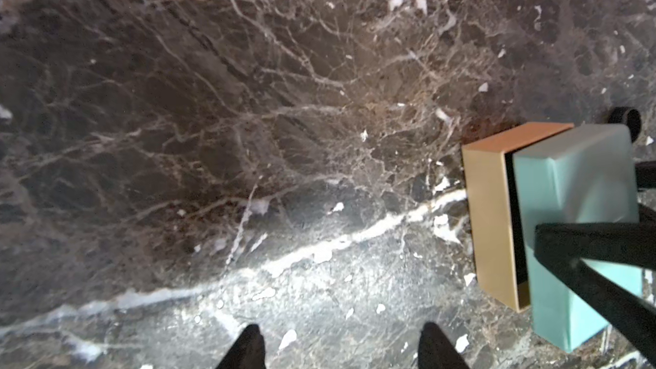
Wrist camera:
- The box at [488, 154]: how far in front of the fingers, along the direction the hand points? Tell me briefly.
- 0.073 m forward.
- What's the sideways correction so the jaws line up with the box at [488, 154]? Tell me briefly.
- Around 0.069 m right.
- In the wrist cam, what up/down offset separates the end effector's pointing axis from the box at [488, 154]? Tell me briefly.
- 0.020 m up in the tool frame.
